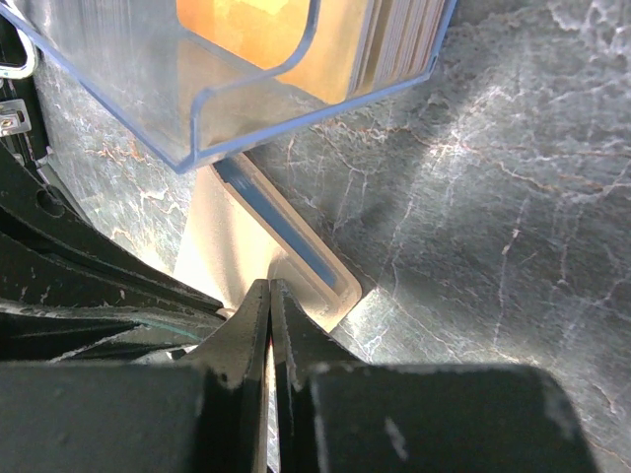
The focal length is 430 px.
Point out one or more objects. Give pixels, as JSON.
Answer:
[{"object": "clear plastic box", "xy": [235, 79]}]

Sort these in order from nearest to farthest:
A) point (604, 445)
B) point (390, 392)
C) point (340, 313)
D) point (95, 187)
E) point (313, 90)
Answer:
point (390, 392) < point (313, 90) < point (604, 445) < point (340, 313) < point (95, 187)

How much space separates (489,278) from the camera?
107 mm

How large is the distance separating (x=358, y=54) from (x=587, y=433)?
3.94 inches

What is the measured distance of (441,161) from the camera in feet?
0.339

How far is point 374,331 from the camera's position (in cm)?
14.4

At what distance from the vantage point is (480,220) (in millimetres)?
102

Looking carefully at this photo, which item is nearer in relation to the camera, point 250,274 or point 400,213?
point 400,213

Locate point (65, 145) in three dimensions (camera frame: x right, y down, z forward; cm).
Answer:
(-20.1, -7.4, 32.5)

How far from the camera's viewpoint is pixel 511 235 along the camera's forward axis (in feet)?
0.324

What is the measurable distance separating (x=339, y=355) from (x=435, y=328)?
0.052 m

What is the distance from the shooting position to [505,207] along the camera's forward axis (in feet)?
0.319

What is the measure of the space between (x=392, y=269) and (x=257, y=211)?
0.163ft

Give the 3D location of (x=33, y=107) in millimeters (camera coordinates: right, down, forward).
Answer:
(-231, -106, 327)

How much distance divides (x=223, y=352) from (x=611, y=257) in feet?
0.252

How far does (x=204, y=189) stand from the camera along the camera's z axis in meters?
0.158

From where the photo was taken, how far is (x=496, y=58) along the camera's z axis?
0.087 metres

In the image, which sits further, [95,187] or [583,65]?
[95,187]
